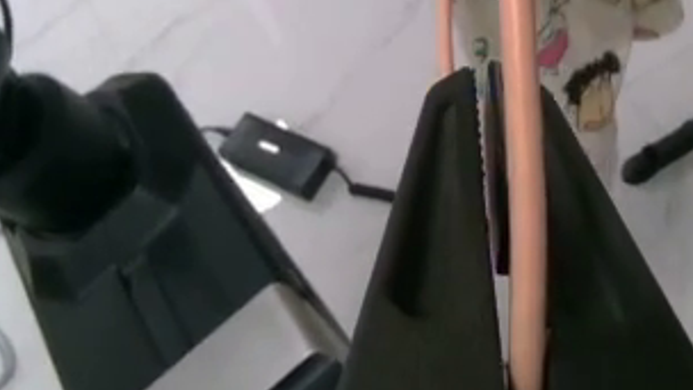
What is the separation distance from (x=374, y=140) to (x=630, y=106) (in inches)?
18.12

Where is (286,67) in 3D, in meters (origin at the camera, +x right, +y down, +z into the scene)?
(-0.118, -0.257, 1.475)

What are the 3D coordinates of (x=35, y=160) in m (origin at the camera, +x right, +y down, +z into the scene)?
(-0.180, -0.021, 0.446)

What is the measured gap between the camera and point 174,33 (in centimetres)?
160.5

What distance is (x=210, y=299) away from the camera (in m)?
0.45

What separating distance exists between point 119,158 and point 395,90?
3.068ft

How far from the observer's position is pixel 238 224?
1.543 ft

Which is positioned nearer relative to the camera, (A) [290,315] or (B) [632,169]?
(A) [290,315]

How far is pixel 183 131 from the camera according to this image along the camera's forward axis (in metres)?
0.52

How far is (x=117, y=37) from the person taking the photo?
165.0 centimetres

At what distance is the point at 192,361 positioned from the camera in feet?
1.45

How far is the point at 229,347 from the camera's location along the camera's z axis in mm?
433

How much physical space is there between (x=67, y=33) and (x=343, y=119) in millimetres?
745

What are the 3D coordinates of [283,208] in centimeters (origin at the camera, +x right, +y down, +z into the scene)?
(-10.8, 2.2, 134.5)

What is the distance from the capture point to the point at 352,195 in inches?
51.74

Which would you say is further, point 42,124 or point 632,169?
point 632,169

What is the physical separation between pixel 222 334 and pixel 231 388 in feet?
0.10

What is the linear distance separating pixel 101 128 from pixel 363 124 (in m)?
0.91

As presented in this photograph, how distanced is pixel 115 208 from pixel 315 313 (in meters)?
0.15

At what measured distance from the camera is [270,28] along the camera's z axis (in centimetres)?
152.8
